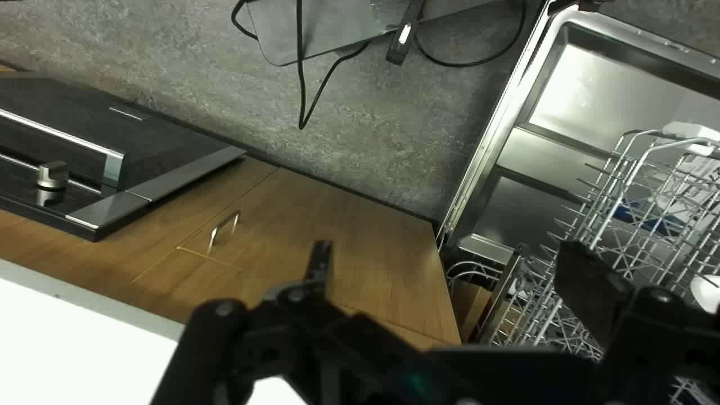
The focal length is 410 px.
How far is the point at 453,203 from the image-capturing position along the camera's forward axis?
1099mm

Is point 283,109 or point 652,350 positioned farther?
point 283,109

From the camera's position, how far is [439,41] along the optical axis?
3.861 ft

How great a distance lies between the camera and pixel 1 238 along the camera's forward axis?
52.7 centimetres

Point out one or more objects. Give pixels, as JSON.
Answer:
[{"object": "plate", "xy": [706, 291]}, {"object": "rack", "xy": [630, 188]}]

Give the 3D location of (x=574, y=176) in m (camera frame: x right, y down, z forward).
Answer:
(0.528, -0.066, 1.028)

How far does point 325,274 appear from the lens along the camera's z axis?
131 mm

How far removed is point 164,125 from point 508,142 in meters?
0.926

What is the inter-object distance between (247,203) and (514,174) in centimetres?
65.5

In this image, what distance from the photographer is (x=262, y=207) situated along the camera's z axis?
894mm

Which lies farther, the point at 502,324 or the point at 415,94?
the point at 415,94

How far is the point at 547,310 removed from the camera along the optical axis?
570 millimetres

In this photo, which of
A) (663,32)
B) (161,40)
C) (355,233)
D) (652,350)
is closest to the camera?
(652,350)

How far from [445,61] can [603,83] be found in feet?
1.366

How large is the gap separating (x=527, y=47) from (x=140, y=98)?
1142 millimetres

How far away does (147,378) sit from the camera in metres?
0.446

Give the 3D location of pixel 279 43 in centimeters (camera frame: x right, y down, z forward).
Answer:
(-19.7, -38.4, 98.9)

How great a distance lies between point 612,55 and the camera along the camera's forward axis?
93.0 centimetres
